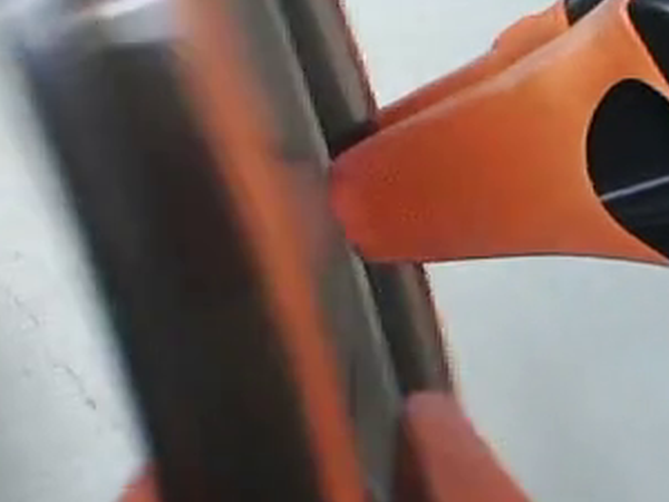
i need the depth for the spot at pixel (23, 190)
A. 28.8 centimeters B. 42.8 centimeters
B. 42.8 centimeters
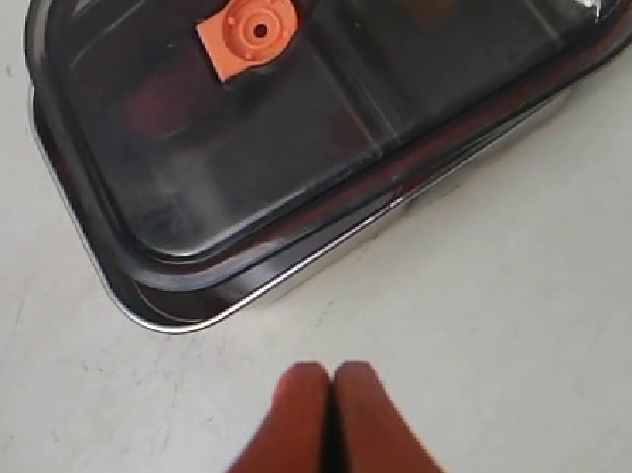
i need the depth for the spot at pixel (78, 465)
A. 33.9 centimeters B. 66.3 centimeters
A. 33.9 centimeters
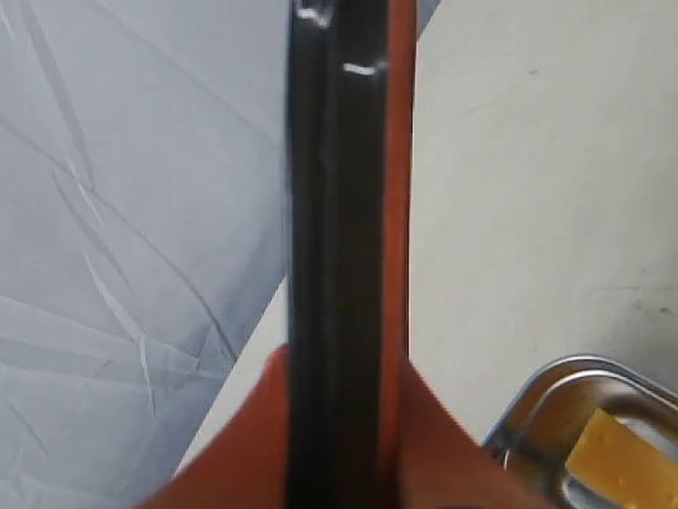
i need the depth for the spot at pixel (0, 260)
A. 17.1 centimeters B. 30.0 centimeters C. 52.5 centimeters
C. 52.5 centimeters
